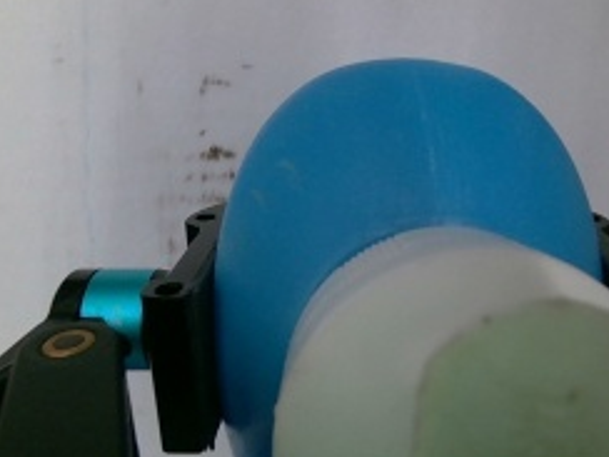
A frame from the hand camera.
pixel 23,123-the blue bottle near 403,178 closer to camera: the blue bottle near 403,178
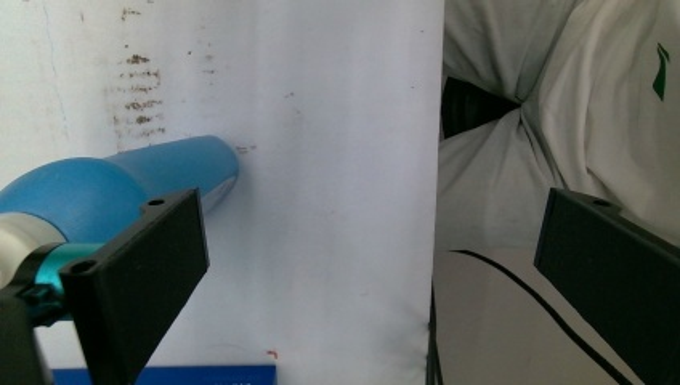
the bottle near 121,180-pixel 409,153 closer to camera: the bottle near 121,180
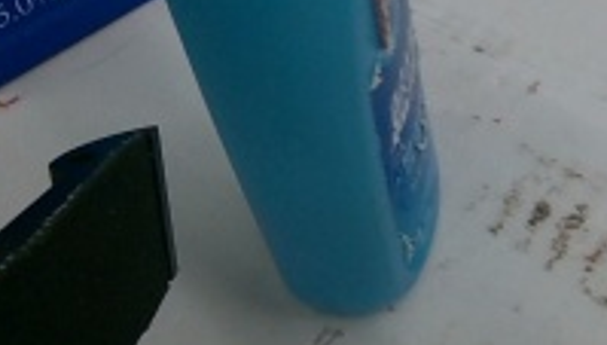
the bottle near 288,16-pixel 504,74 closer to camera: the bottle near 288,16
